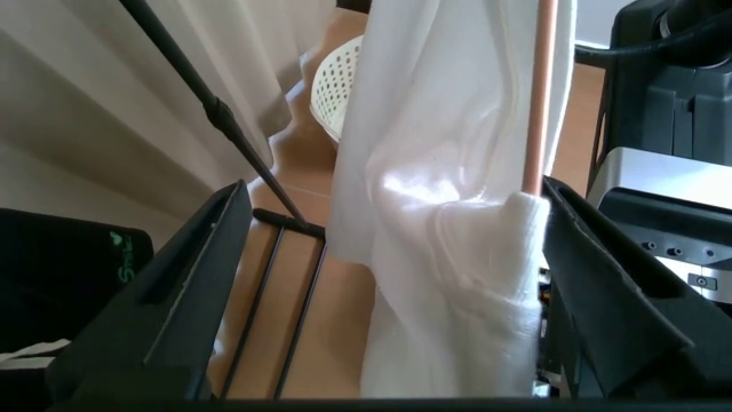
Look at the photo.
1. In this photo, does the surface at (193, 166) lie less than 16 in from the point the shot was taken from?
no
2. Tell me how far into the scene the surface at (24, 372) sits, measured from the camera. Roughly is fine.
Approximately 32 cm.
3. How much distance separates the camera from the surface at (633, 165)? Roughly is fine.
About 41 cm from the camera.
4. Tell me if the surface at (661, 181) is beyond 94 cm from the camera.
no
